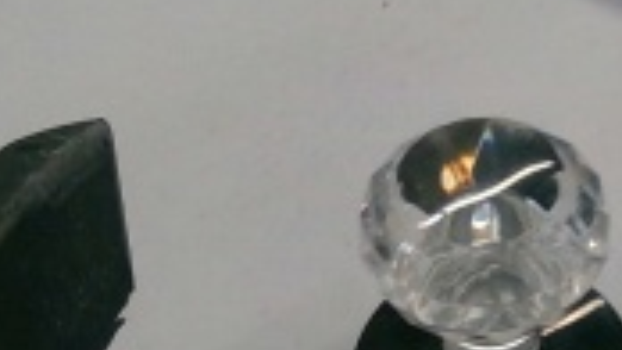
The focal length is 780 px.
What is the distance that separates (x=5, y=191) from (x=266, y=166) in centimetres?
13.5

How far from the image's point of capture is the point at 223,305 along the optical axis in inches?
7.33

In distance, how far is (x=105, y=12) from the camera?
290 millimetres

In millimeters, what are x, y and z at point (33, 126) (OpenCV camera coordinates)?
(-85, -15, 250)

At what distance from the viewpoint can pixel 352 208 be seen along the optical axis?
0.200 metres

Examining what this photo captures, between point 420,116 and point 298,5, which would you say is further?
point 298,5

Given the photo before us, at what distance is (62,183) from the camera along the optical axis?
87mm

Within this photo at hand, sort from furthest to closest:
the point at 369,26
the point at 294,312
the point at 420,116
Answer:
the point at 369,26 > the point at 420,116 > the point at 294,312

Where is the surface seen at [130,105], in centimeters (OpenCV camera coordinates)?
(-5.5, -2.1, 24.7)

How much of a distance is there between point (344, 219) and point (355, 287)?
0.85 inches

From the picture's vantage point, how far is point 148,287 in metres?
0.194

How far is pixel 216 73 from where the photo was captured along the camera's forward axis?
0.824ft

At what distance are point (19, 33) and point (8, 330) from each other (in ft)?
0.777

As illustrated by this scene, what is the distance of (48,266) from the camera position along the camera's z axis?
0.082 meters

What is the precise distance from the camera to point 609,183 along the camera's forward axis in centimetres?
18.9

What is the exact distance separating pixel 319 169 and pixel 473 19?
0.252 feet
